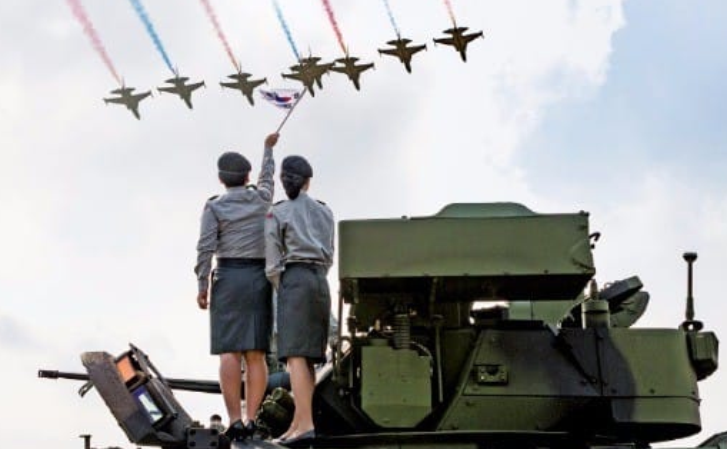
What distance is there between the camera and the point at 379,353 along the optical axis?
892 cm

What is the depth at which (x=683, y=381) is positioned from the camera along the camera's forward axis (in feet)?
30.4

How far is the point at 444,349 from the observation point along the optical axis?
9314 mm

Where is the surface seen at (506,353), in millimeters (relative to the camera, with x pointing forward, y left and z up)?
(9251, -1079, -976)

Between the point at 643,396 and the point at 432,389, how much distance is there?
160 cm

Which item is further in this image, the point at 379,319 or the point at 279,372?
the point at 279,372

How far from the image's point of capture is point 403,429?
344 inches

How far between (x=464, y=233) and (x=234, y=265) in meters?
1.80

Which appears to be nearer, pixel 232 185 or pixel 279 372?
pixel 232 185

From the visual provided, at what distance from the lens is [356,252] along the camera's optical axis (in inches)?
348

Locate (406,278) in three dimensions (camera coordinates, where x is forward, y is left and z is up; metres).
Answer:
(8.80, -0.31, -0.38)

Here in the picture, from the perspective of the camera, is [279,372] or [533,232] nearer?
[533,232]

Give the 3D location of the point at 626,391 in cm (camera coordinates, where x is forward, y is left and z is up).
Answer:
(919, -197, -125)

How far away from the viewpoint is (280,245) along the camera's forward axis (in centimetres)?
906

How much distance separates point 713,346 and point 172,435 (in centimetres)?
428

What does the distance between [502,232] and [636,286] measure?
268cm

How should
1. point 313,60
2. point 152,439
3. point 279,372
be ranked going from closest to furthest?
point 152,439 → point 279,372 → point 313,60

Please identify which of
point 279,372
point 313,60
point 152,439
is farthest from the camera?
point 313,60

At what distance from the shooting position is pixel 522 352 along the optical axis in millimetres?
9282

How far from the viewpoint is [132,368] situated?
882 cm

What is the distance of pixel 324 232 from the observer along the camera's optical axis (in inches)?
362

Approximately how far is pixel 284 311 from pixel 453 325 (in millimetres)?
1415

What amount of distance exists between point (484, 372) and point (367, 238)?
137 centimetres
